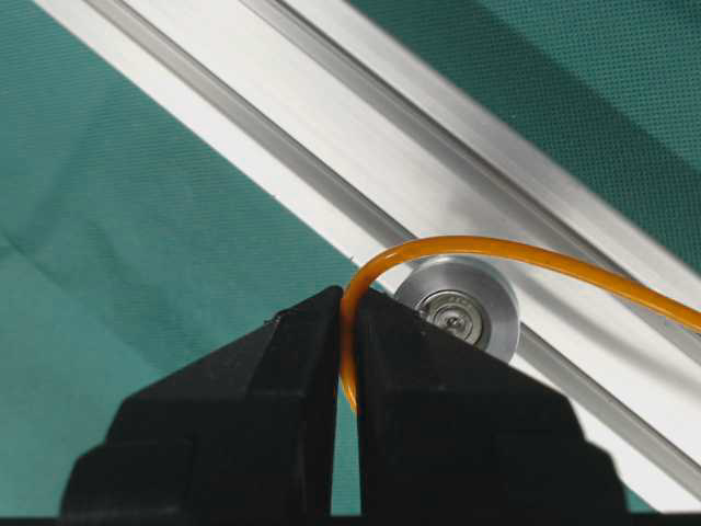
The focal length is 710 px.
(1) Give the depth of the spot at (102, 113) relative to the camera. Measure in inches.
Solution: around 10.2 inches
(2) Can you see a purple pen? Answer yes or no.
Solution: no
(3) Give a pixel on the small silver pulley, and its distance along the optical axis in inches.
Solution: (459, 308), 6.8 inches
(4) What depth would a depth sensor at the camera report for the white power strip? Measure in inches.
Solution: white power strip not visible
